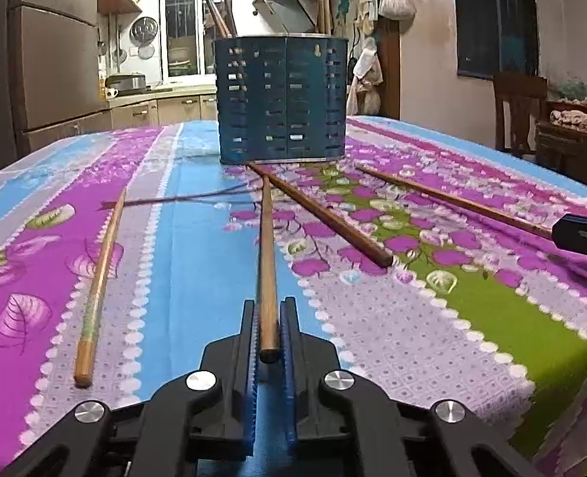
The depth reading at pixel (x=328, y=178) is three hundred forty millimetres.
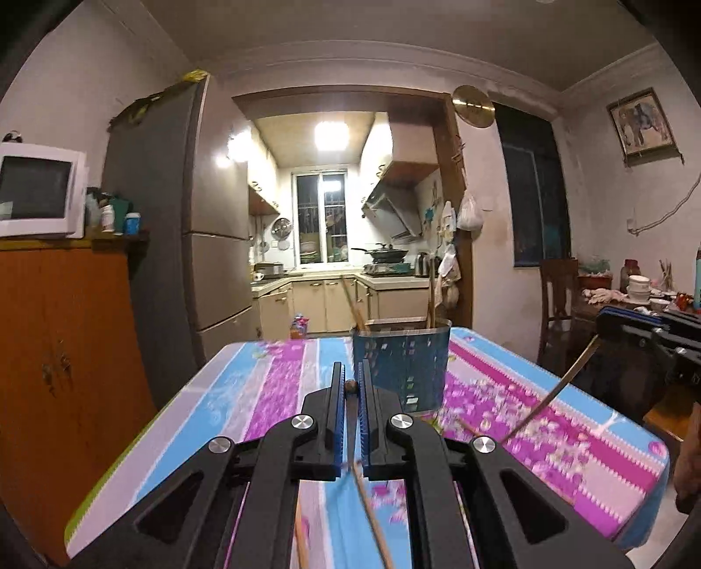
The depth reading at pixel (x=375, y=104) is one thousand five hundred thirty-one millimetres.
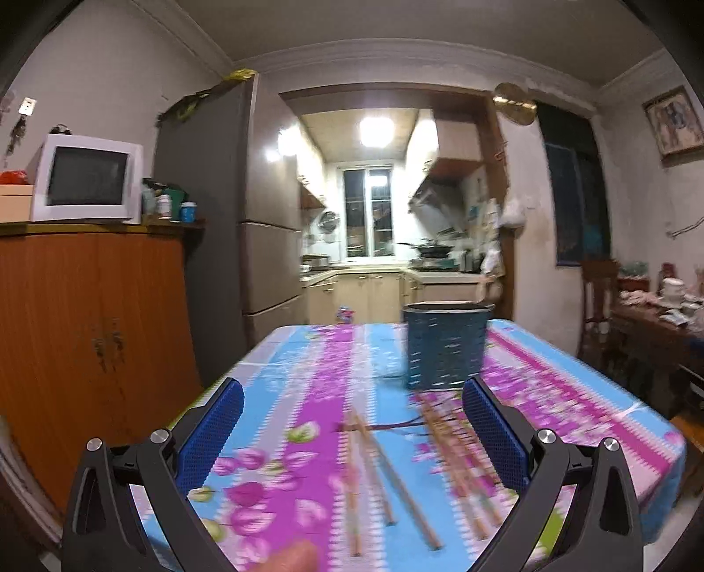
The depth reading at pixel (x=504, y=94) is one thousand two hundred fifty-nine millimetres.
